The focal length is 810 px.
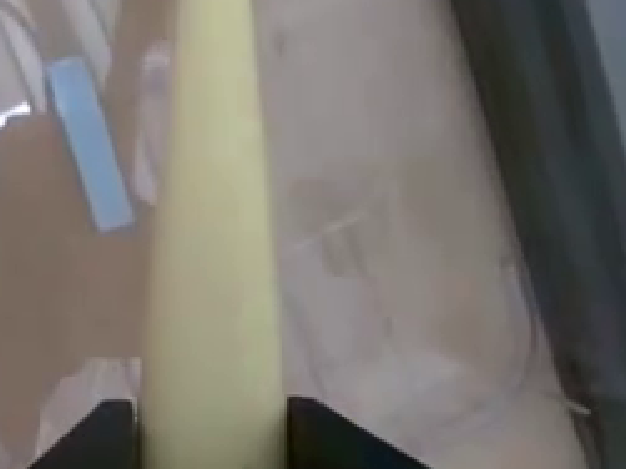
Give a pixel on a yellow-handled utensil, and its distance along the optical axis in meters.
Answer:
(215, 365), 0.099 meters

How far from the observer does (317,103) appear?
200 millimetres

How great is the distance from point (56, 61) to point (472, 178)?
4.18 inches

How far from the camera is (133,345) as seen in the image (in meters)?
0.190

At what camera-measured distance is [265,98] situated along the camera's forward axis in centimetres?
19.4

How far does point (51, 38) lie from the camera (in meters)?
0.179

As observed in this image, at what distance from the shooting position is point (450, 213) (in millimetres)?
214

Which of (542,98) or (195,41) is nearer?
(195,41)

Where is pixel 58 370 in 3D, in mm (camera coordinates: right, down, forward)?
(-60, 32, 185)

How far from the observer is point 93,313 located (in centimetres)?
18.7

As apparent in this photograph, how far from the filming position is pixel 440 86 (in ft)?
0.694

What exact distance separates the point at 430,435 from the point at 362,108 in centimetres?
8.4

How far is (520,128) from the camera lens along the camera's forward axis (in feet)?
0.706

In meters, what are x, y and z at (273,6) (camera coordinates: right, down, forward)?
(-0.010, -0.053, 0.195)

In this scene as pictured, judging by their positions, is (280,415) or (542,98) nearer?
(280,415)

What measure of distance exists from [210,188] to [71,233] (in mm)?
88

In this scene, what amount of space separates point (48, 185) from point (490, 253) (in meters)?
0.112

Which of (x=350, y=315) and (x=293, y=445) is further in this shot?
(x=350, y=315)
